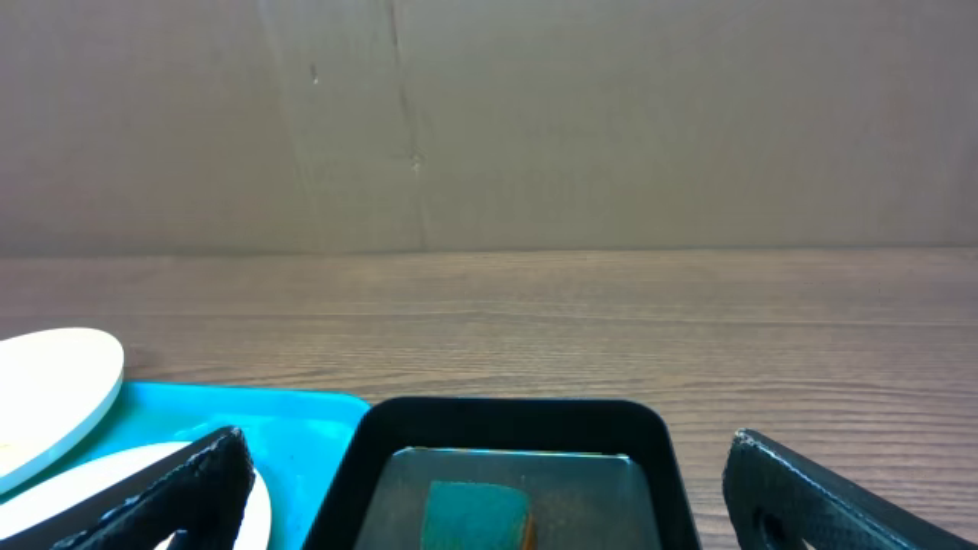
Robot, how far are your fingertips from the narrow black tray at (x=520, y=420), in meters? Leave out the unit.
0.233
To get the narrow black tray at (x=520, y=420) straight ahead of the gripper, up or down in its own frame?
down
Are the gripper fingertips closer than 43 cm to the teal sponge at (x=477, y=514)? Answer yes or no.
Yes.
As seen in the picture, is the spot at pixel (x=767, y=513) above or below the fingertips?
Below.
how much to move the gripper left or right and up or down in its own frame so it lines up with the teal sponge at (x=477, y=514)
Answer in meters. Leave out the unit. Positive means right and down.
[-0.004, 0.146]
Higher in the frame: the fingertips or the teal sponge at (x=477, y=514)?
The fingertips.
